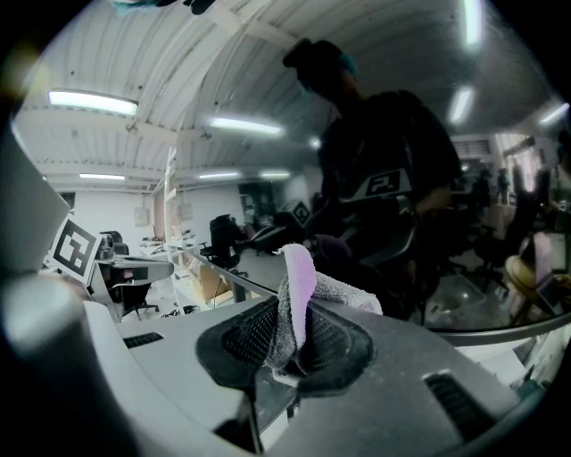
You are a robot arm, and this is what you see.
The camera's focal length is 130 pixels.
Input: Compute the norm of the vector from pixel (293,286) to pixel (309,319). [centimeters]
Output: about 2.8 centimeters
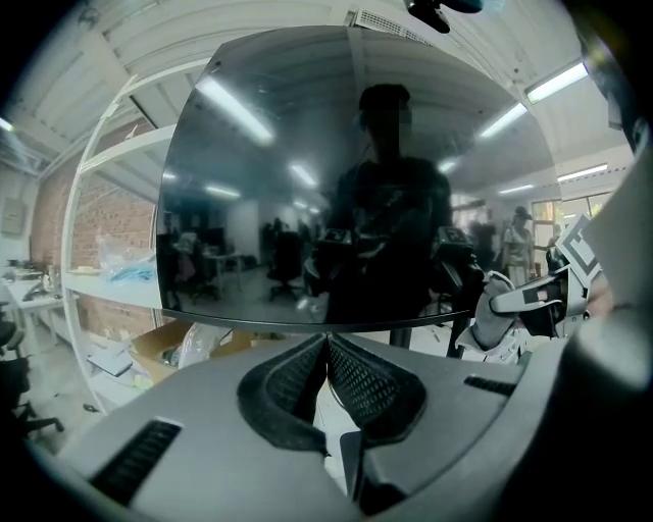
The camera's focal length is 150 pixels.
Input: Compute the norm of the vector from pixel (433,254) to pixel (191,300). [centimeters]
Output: about 38.8 centimeters
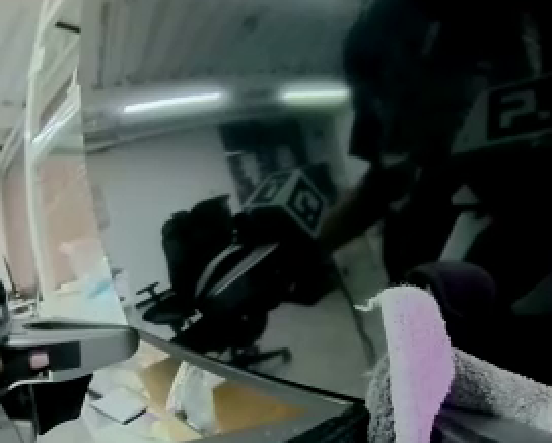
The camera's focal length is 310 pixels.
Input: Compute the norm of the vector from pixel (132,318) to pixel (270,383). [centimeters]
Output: about 28.2 centimeters
